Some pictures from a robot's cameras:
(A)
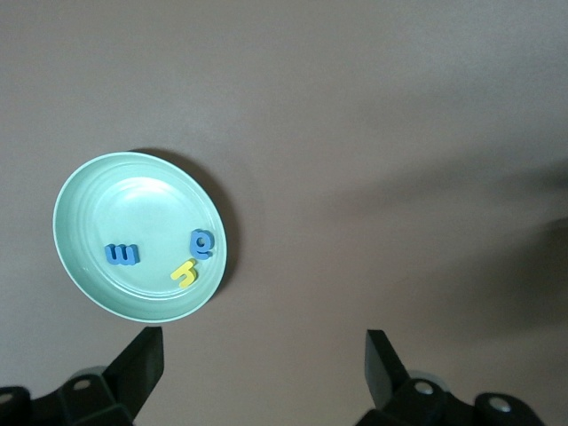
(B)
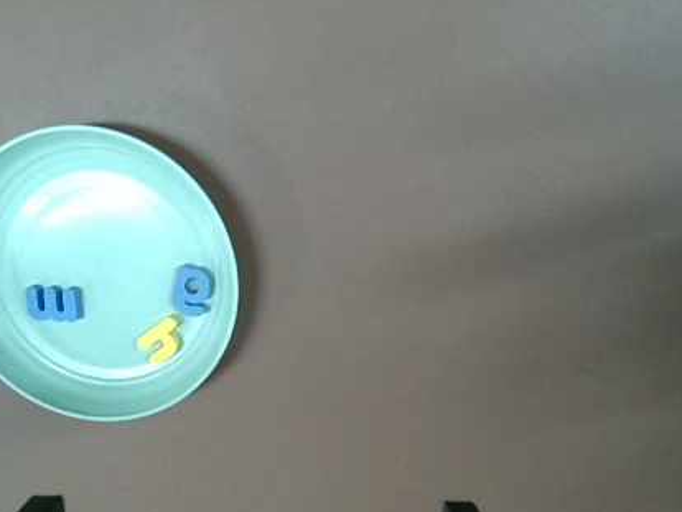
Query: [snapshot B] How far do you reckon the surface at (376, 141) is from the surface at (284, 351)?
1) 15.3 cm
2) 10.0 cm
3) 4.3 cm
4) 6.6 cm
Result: 1)
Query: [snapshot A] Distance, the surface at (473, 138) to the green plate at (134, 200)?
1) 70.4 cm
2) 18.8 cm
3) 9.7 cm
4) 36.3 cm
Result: 4)
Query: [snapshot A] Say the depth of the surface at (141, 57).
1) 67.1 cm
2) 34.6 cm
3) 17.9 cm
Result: 2)
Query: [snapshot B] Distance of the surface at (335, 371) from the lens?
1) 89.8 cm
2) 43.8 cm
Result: 2)
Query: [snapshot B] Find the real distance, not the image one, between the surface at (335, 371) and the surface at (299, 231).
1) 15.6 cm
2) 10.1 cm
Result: 2)
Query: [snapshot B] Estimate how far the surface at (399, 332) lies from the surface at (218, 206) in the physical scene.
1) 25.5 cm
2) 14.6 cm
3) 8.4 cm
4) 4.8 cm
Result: 2)
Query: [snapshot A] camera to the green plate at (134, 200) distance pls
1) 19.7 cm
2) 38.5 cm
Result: 2)
